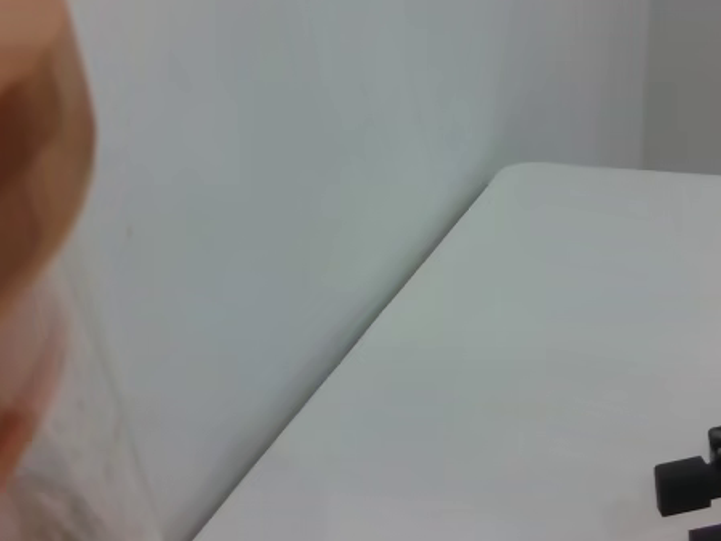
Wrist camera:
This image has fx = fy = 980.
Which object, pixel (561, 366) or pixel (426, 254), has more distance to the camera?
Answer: Pixel (426, 254)
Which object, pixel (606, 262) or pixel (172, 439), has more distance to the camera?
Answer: Pixel (606, 262)
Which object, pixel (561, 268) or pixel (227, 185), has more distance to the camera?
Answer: Pixel (561, 268)
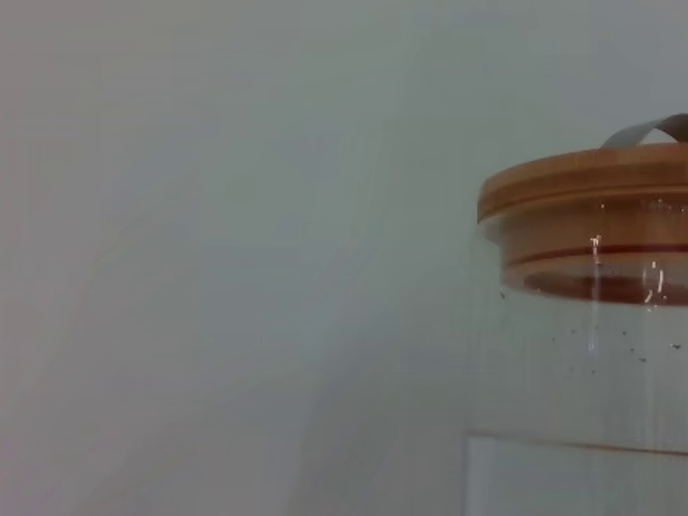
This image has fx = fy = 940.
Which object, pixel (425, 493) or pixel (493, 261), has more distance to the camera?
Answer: Pixel (425, 493)
